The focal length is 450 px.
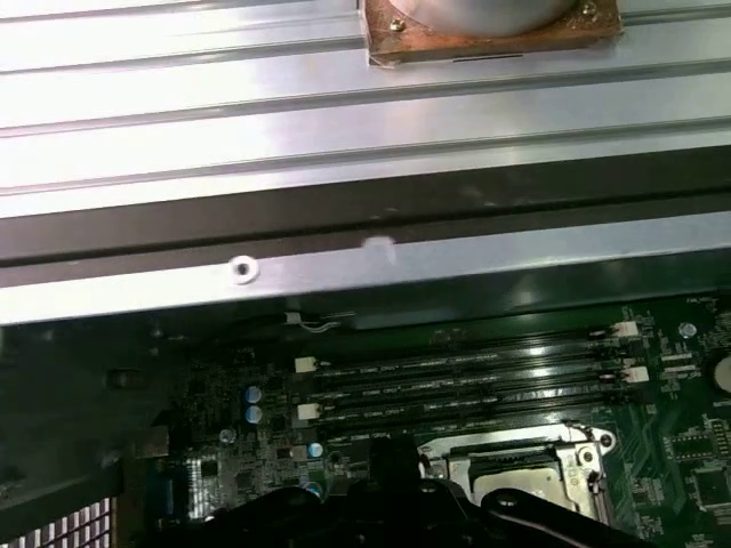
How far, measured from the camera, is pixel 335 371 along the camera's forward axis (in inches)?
8.64

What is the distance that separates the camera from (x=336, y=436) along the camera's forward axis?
0.213 metres

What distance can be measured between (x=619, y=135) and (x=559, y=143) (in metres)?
0.038

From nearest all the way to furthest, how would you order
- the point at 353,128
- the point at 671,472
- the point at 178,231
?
1. the point at 178,231
2. the point at 671,472
3. the point at 353,128

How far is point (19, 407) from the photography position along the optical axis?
0.104m

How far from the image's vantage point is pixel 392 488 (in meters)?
0.113

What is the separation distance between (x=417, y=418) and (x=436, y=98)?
187mm

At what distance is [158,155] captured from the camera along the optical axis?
0.847ft

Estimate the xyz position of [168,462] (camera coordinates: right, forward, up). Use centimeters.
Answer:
(-9.1, 21.0, -8.5)

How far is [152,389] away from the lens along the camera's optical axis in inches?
6.33

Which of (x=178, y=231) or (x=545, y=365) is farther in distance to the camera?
(x=545, y=365)

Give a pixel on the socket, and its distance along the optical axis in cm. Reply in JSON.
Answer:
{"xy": [514, 468], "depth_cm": 20.4}

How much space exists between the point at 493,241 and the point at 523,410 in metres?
0.163

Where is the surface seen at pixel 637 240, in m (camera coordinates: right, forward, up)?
(0.048, 0.078, 0.007)

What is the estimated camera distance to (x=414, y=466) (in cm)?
12.2

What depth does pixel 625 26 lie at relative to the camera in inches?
11.24

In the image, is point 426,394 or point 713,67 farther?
point 713,67

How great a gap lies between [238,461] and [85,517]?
0.067 metres
